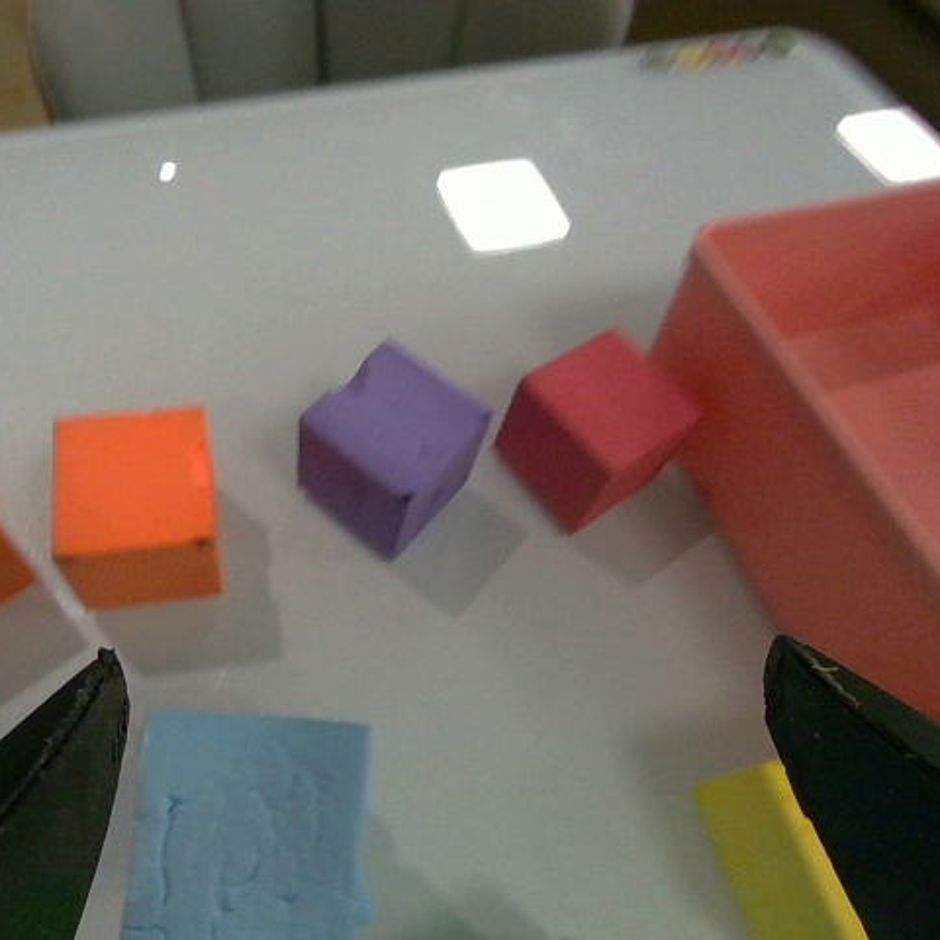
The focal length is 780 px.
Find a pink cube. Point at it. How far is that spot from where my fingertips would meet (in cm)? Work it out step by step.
Where the fingertips would meet: at (422, 645), depth ≈ 10.2 cm
Pink cube: at (596, 422), depth ≈ 33.3 cm
Ahead = object depth - fingertip depth = 33.3 - 10.2 = 23.1 cm
Right of the fingertips ≈ 9.4 cm
Down from the fingertips ≈ -4.7 cm
Total distance = √(ahead² + right² + down²) = √(23.1² + 9.4² + (-4.7)²) = 25.4 cm
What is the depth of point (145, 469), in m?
0.30
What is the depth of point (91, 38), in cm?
55.8
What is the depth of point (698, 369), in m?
0.36
